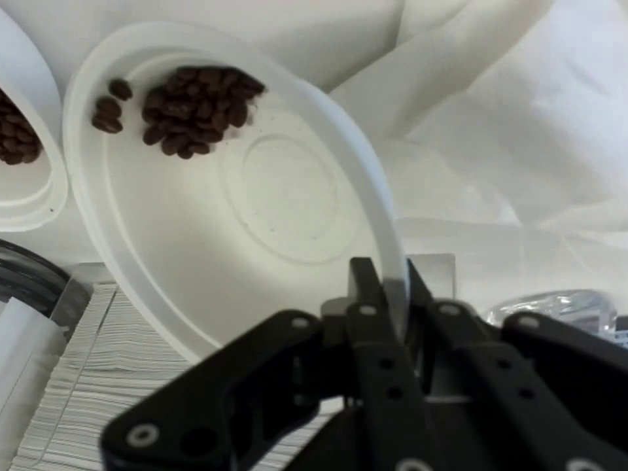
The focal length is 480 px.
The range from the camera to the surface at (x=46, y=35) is 0.220 m.
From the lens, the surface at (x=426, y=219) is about 0.284 m away.
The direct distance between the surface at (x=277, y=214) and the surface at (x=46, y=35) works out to 0.138 m.
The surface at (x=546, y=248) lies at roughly 0.290 m from the camera.
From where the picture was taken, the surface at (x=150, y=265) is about 0.228 m away.
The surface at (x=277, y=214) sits 0.220 m from the camera.
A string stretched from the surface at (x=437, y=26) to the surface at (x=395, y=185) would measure 0.081 m.
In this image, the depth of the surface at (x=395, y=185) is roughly 0.245 m.
